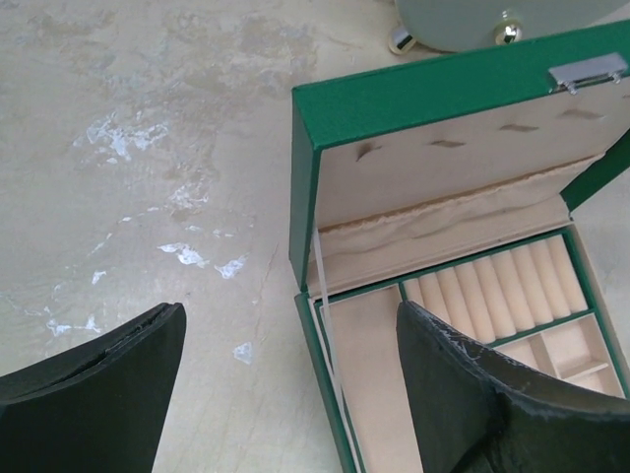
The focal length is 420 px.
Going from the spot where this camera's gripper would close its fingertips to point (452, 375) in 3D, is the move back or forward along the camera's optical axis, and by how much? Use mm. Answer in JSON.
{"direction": "back", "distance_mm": 56}

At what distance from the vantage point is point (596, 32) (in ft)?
0.56

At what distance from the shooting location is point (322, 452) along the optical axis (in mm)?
336

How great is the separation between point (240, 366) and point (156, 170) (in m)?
0.18

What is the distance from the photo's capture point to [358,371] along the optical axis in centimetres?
31.1

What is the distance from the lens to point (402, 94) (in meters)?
0.16

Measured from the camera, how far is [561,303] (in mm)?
327

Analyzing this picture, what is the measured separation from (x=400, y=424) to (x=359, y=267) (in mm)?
120

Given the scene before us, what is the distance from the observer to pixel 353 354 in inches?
12.33

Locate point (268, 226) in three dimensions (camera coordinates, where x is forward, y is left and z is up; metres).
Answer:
(0.364, 0.040, 0.009)

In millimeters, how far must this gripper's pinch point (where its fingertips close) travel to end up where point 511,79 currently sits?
120

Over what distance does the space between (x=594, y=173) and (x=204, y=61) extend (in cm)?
33.3

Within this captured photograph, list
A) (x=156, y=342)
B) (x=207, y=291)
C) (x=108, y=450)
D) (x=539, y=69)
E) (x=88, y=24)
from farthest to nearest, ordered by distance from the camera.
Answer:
1. (x=88, y=24)
2. (x=207, y=291)
3. (x=539, y=69)
4. (x=156, y=342)
5. (x=108, y=450)

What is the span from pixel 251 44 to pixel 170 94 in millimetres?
88

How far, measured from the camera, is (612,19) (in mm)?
453

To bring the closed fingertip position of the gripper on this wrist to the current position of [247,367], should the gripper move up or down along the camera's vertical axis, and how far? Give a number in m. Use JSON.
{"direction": "down", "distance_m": 0.079}

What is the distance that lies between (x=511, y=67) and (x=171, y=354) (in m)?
0.16

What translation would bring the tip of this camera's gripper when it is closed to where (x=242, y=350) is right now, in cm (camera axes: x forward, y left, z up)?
(19.4, 5.0, -6.6)

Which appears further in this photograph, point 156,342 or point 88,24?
point 88,24

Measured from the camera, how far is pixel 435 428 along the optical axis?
4.11 inches

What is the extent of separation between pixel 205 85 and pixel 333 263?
0.21 m

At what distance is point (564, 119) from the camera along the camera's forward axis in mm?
229

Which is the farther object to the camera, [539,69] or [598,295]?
[598,295]

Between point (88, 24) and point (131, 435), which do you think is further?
point (88, 24)

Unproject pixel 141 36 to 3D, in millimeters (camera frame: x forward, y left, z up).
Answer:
(380, 158, 180)

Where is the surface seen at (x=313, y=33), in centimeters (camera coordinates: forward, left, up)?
(40.4, 0.2, 19.4)

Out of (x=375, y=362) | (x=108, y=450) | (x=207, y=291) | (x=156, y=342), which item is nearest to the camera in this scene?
(x=108, y=450)
